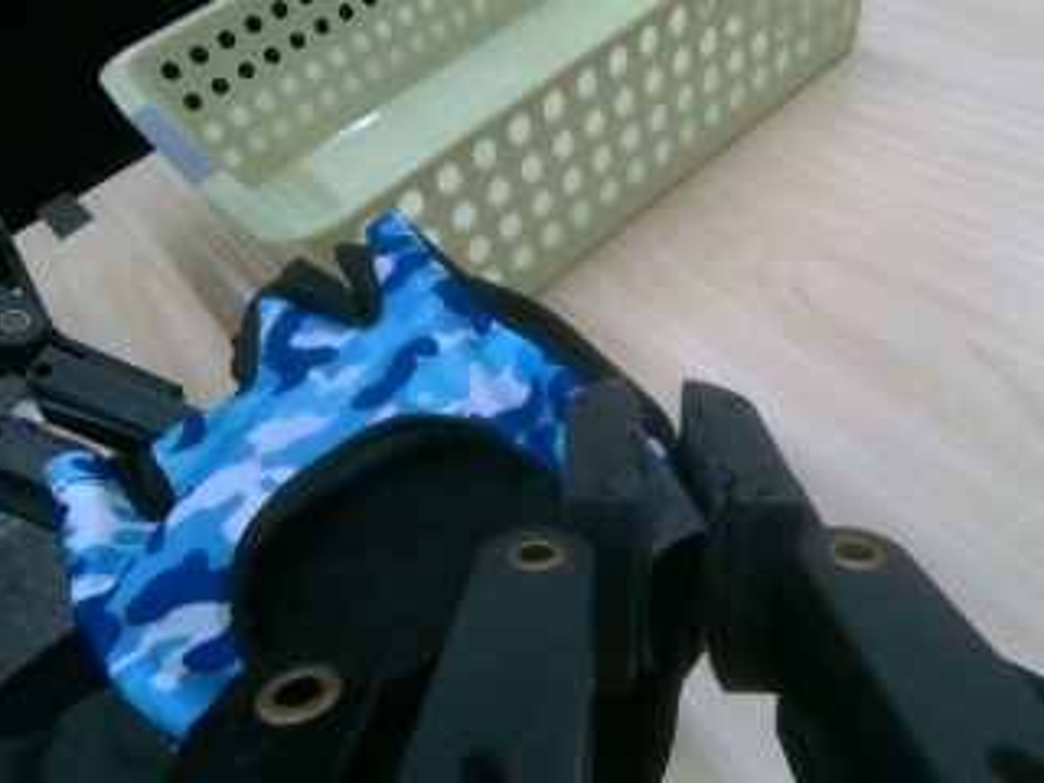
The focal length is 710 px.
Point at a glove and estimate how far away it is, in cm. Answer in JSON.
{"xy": [291, 526], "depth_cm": 9.0}
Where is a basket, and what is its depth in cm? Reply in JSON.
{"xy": [507, 119], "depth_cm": 22.5}
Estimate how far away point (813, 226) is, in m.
0.27
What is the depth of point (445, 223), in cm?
23.1
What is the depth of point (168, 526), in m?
0.09
